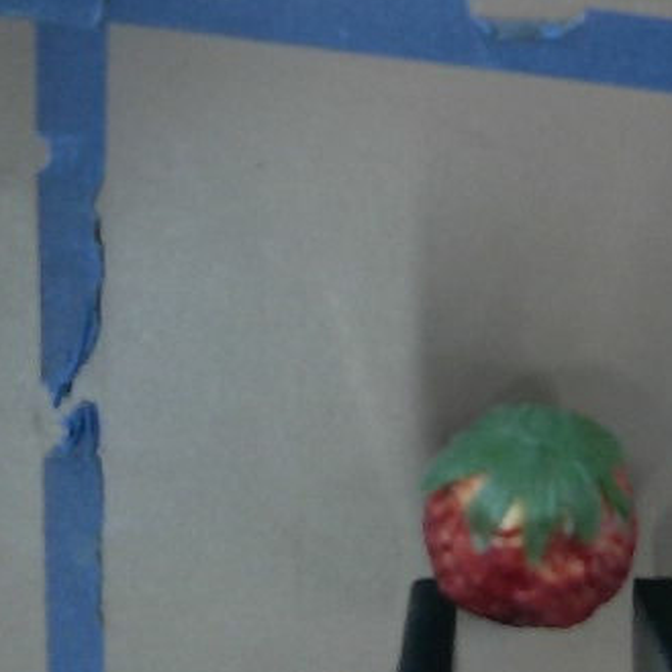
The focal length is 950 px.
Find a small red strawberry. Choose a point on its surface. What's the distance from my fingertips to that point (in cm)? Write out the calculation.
Where the fingertips would meet: at (544, 638), depth ≈ 16.0 cm
Small red strawberry: at (532, 528), depth ≈ 13.8 cm
Forward = object depth - fingertip depth = 13.8 - 16.0 = -2.2 cm
Right of the fingertips ≈ -0.4 cm
Down from the fingertips ≈ -2.4 cm
Total distance = √(forward² + right² + down²) = √((-2.2)² + (-0.4)² + (-2.4)²) = 3.3 cm
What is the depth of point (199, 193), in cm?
14.0
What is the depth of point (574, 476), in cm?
14.0
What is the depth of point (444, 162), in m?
0.138
